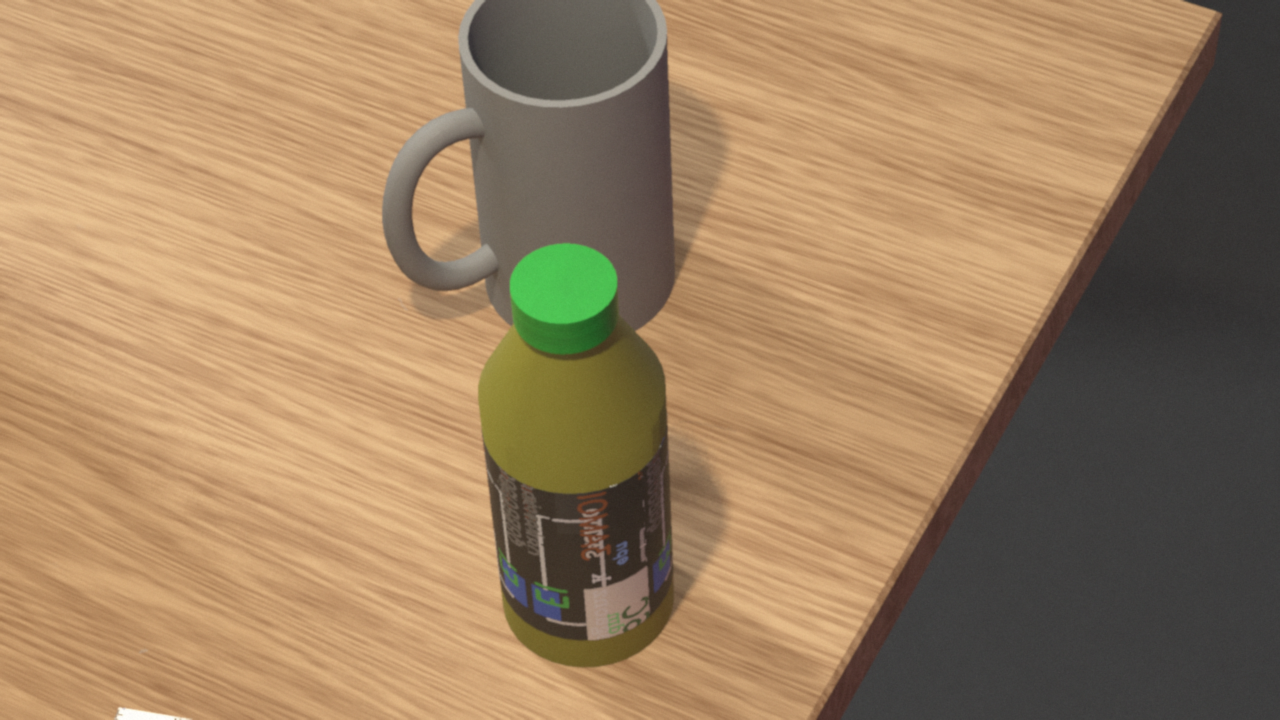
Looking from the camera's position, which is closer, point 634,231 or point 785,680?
point 785,680

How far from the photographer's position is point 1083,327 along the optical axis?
2123 millimetres

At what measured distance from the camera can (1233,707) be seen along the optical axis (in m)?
1.897

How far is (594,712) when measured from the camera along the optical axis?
33.90 inches

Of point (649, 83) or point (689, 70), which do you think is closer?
point (649, 83)

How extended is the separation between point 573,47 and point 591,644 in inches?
8.18

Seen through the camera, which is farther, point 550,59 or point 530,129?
point 550,59

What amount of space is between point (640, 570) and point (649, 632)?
35mm

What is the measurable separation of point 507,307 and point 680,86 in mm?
131

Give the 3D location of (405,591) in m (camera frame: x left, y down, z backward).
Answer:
(0.075, 0.074, -0.893)

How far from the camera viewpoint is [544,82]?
0.949 metres

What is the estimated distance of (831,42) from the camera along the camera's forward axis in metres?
1.052

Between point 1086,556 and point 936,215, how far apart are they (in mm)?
1031

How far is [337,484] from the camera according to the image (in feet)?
3.026

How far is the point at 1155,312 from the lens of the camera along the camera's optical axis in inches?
83.87

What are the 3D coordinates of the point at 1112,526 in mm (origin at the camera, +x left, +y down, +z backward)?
(-339, 119, -2000)

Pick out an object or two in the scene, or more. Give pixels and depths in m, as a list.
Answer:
- bottle (577,465): 0.795 m

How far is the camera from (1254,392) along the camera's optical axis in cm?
207.6
